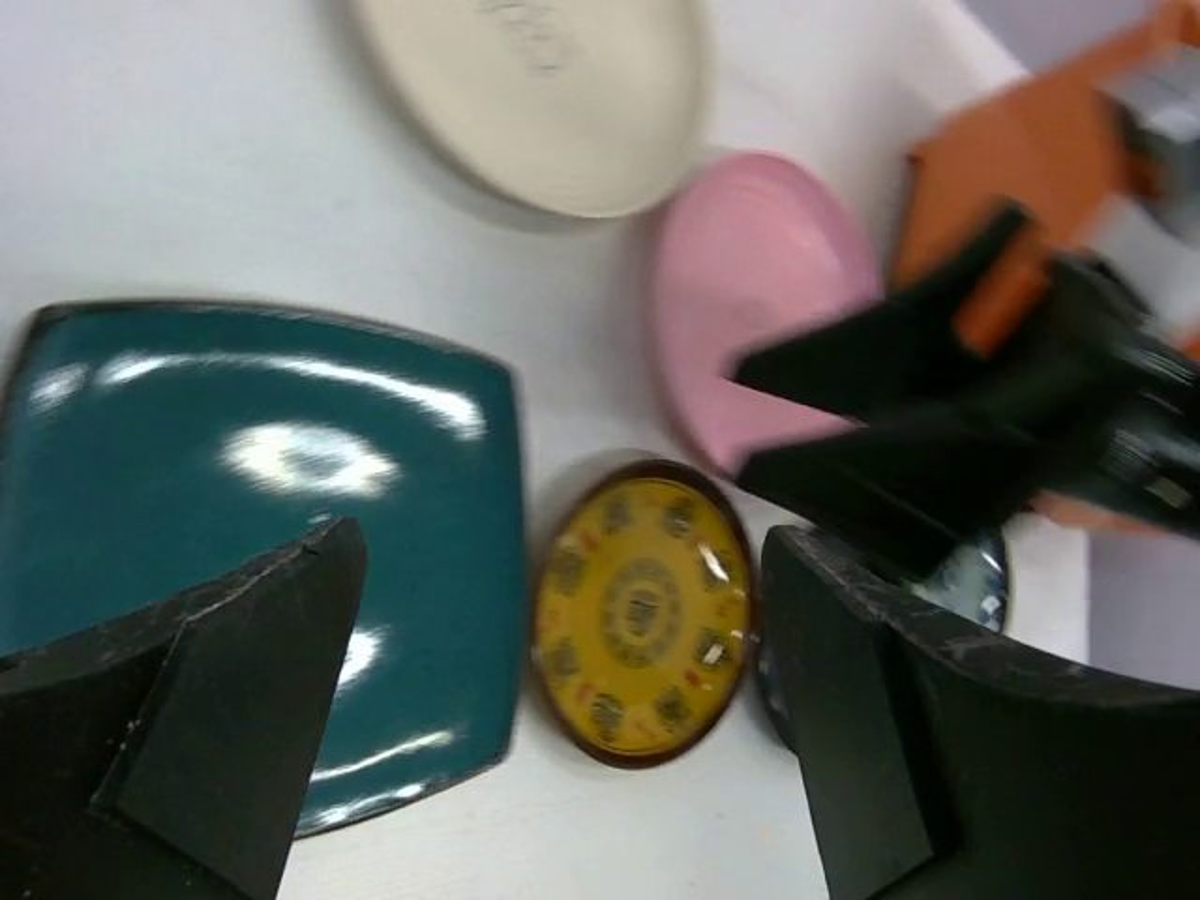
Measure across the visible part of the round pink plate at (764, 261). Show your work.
Physical span ≈ 18.8 cm
Edges: (720, 469), (794, 163)
Span in pixels = √((794 − 720)² + (469 − 163)²) = 315 px
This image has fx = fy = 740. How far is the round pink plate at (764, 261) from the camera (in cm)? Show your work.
Distance from the camera = focal length × physical span / span in pixels = 740 × 18.8 / 315 = 44.2 cm
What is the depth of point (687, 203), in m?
0.386
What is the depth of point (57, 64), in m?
0.237
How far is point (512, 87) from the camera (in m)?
0.340
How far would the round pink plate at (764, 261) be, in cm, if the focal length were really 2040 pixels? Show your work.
Distance from the camera = focal length × physical span / span in pixels = 2040 × 18.8 / 315 = 121.8 cm
